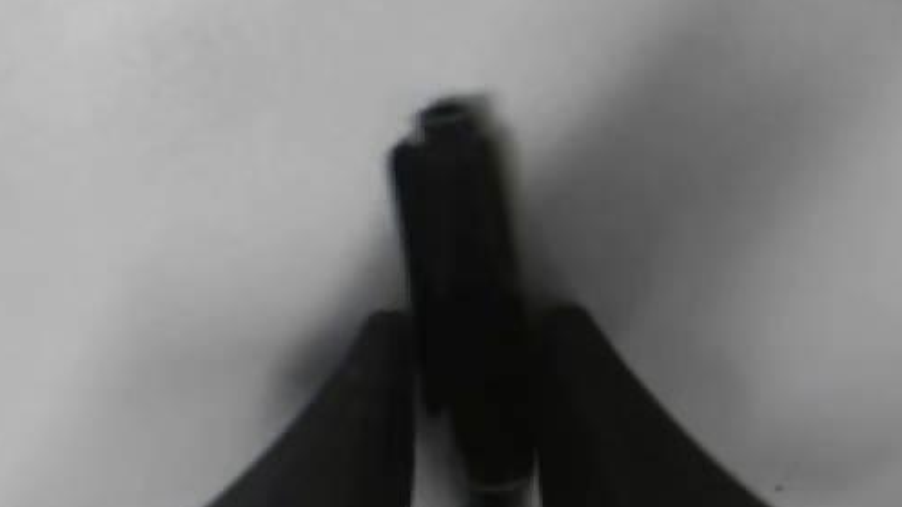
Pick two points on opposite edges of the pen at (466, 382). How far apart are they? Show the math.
Physical span ≈ 1.5 cm
Edge pixels: (422, 389), (531, 373)
Span in pixels = √((531 − 422)² + (389 − 373)²) = 110 px
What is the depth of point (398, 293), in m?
0.116
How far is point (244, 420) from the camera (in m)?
0.124
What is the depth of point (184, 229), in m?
0.112
